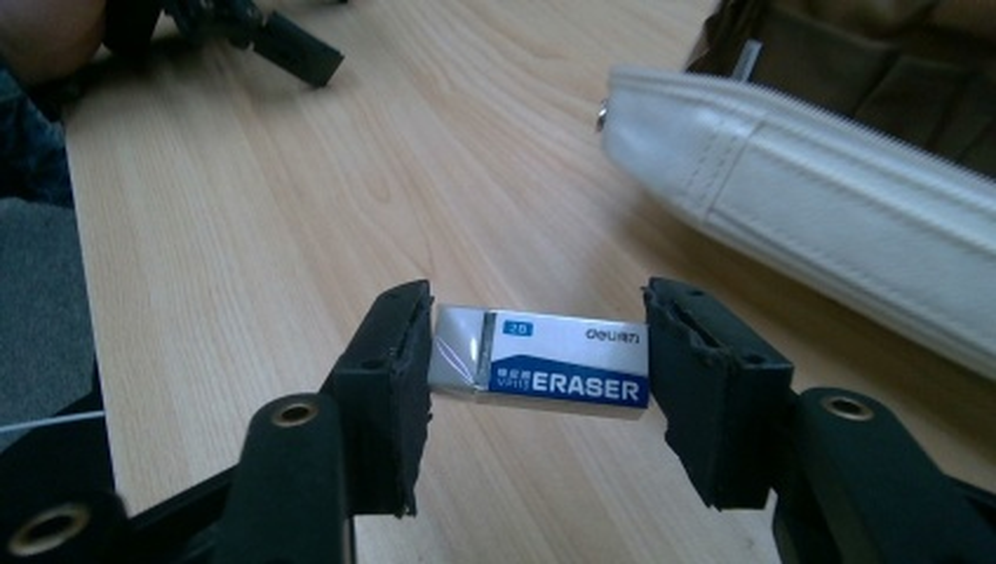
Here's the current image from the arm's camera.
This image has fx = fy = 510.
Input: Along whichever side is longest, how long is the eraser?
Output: Around 36mm.
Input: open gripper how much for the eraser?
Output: Around 15mm.
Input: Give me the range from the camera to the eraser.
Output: Around 86mm.
